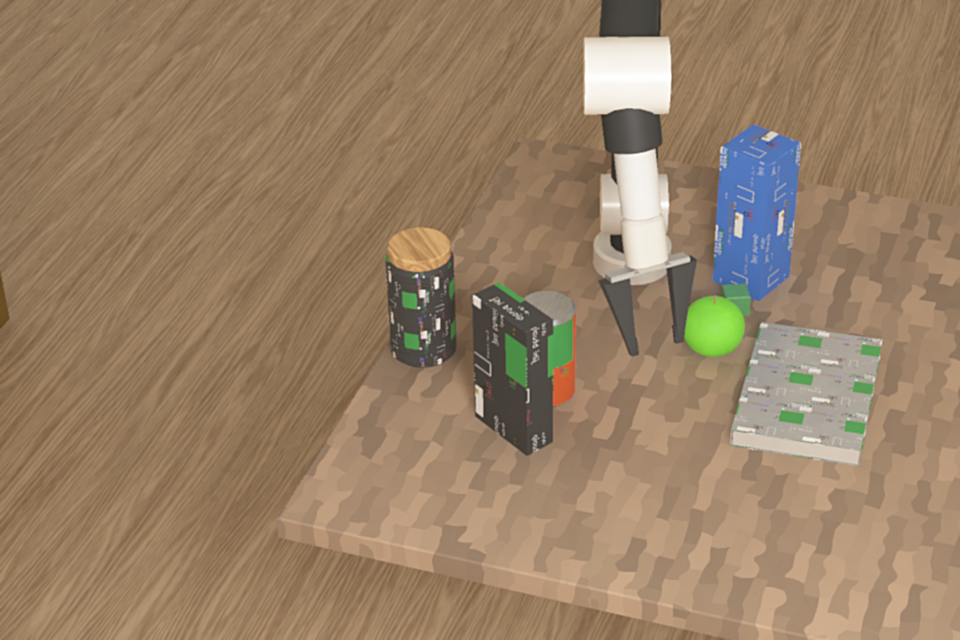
pixel 497,255-the box located at 513,368 closer to camera:
The box located at 513,368
lens-to-cube located at 738,296 distance:
2.40 m
which nearer pixel 715,257 vs pixel 713,512:
Pixel 713,512
the box located at 513,368 to the jar located at 421,297 dist:
0.18 m
depth reading for the jar located at 421,297:
2.28 m
